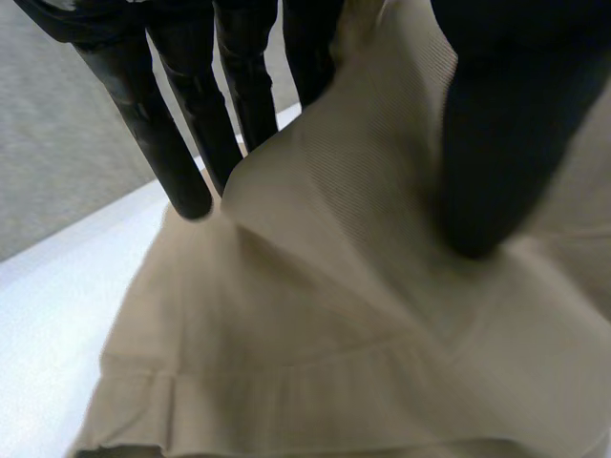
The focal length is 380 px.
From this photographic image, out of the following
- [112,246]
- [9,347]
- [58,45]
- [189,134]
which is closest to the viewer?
[9,347]

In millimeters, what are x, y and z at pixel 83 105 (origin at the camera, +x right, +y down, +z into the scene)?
(-347, -198, 578)

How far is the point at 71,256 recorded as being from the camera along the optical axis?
0.44 metres

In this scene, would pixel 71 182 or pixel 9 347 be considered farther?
pixel 71 182

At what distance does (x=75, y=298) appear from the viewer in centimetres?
32.6

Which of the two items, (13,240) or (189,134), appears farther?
(189,134)

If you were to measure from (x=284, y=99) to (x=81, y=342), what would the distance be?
62.9cm

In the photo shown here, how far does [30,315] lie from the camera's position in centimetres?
33.1

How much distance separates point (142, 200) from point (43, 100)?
0.693 feet

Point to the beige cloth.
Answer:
[334, 316]

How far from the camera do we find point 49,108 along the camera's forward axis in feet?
1.82

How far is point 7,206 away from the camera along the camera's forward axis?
0.55 m

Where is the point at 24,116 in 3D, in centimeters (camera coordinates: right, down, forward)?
(-41.1, -16.8, 54.1)

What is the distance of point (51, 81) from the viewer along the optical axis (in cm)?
55.0

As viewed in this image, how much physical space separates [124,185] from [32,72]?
20.0cm

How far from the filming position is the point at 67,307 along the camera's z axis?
0.32 metres

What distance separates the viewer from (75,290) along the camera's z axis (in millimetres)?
342

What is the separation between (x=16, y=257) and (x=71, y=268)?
23.9 centimetres
